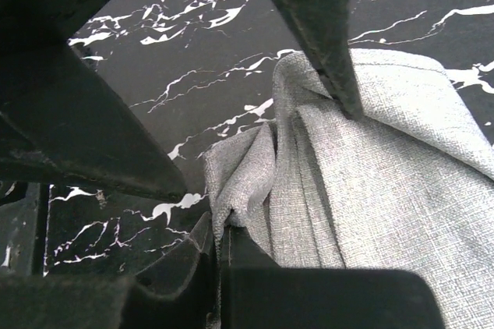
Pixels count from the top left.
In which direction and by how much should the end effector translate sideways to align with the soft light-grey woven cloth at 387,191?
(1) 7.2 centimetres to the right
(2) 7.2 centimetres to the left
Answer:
(1)
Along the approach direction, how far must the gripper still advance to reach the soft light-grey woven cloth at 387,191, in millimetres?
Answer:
5 millimetres
